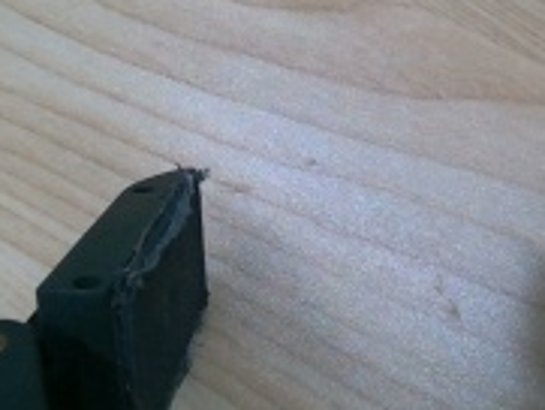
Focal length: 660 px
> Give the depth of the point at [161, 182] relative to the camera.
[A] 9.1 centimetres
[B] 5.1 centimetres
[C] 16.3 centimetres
A
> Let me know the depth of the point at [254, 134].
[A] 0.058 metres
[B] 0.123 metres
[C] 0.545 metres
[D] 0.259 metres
B
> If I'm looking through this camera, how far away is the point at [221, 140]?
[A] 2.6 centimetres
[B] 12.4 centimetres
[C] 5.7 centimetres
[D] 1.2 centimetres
B
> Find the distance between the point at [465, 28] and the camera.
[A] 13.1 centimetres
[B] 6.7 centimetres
A
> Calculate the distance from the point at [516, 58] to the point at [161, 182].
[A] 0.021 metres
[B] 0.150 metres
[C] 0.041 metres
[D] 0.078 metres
D
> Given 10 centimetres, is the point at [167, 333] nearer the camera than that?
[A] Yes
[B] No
A
